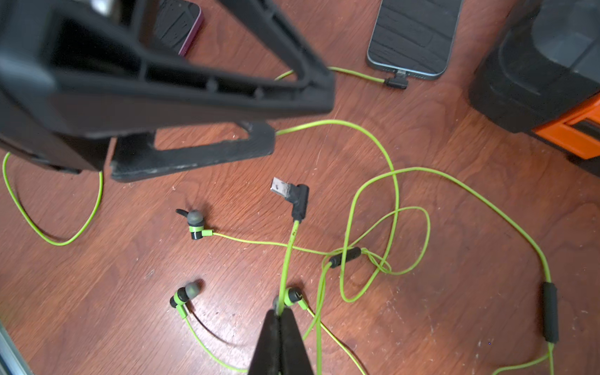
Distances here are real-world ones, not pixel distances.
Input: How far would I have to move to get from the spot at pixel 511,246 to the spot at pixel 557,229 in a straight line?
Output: 1.4 inches
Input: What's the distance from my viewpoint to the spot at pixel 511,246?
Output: 7.7 inches
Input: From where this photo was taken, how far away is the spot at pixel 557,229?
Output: 7.7 inches
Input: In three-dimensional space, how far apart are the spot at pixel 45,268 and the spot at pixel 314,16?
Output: 13.5 inches
